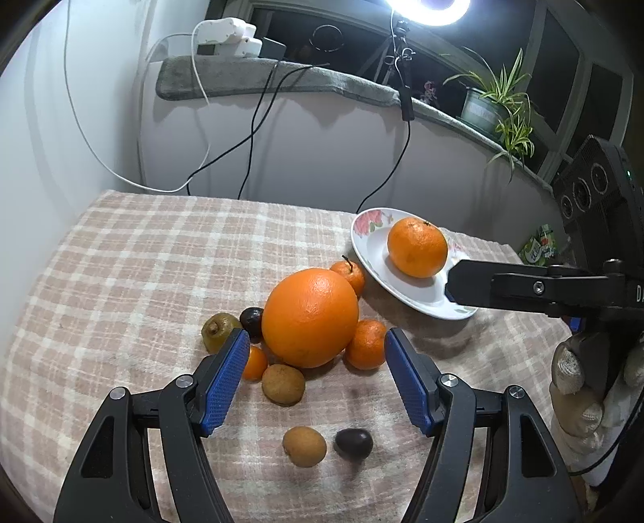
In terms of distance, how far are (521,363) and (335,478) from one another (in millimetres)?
267

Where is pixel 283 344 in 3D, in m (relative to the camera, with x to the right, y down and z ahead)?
(-0.021, 0.047, 0.146)

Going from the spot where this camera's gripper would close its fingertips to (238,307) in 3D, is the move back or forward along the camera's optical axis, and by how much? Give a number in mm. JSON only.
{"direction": "forward", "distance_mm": 69}

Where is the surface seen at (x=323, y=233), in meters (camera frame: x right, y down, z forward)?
(0.007, -0.042, 0.302)

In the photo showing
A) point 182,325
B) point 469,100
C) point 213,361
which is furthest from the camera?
point 469,100

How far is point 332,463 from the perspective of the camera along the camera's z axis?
12.6 cm

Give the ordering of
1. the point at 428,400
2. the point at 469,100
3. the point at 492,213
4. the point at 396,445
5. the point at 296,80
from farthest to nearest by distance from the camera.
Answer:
the point at 492,213
the point at 469,100
the point at 296,80
the point at 396,445
the point at 428,400

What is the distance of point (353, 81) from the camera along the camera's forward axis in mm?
329

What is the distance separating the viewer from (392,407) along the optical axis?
6.44 inches

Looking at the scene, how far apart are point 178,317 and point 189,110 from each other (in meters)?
0.369

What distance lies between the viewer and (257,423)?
0.136 meters

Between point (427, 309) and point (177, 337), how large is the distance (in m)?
0.223

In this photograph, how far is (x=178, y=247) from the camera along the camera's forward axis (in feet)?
0.741

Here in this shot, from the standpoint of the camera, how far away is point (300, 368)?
0.174 m

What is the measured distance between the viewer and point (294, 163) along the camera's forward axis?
1.446 ft

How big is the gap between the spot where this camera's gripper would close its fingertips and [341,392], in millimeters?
71

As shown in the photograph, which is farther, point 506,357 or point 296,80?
point 296,80

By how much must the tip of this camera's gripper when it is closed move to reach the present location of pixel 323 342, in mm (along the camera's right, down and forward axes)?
(3, 11, 17)

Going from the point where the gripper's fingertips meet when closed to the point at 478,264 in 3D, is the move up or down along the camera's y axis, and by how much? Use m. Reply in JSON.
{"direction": "up", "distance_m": 0.036}

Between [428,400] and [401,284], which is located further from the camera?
[401,284]

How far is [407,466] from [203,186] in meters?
0.530

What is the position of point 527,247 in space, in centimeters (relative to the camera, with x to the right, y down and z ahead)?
(77.4, -7.4, 67.1)

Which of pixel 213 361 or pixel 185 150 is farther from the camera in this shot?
pixel 185 150

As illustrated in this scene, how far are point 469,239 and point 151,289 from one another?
0.505 m

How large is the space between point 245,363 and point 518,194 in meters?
0.800

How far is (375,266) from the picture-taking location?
263mm

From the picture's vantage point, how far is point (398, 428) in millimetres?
151
